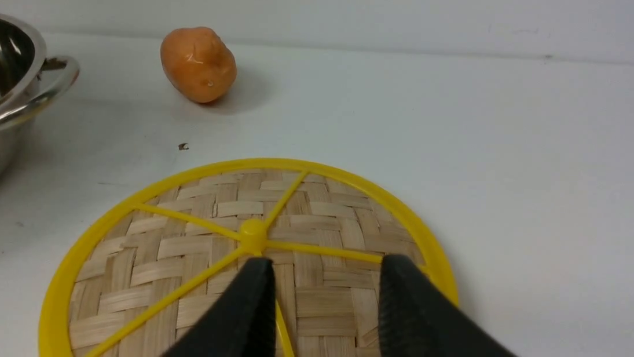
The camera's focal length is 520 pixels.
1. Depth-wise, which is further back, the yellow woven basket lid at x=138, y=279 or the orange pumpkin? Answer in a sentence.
The orange pumpkin is more distant.
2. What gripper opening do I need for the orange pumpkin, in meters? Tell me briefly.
Something like 0.073 metres.
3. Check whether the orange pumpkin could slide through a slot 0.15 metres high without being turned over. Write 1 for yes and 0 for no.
1
